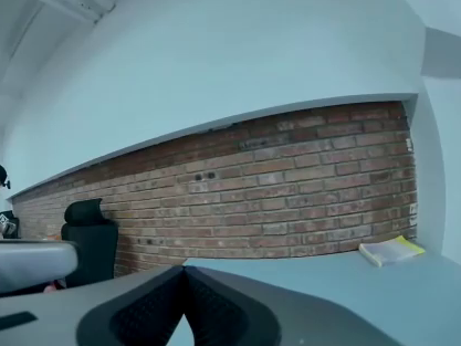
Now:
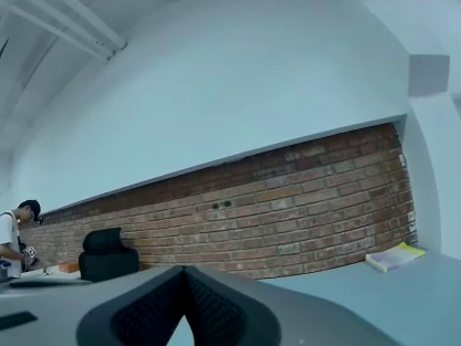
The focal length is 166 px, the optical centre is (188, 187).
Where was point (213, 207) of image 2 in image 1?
[196, 178]
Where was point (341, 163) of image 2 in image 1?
[341, 138]
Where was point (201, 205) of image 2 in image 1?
[184, 175]
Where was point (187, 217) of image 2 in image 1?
[168, 188]
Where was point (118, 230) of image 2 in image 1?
[99, 201]
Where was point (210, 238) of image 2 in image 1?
[191, 211]
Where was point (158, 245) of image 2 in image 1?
[139, 218]
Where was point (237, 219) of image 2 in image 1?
[220, 192]
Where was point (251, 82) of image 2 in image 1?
[243, 40]
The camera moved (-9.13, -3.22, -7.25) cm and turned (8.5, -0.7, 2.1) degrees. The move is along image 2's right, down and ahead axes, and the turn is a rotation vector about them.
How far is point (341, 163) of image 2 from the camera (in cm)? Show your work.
Match in image 1: (341, 138)
Lens distortion: too large to triangulate
Estimated depth ≈ 66.0 cm
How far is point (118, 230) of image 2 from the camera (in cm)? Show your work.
Match in image 1: (99, 201)
Lens distortion: too large to triangulate
Estimated depth ≈ 106.7 cm
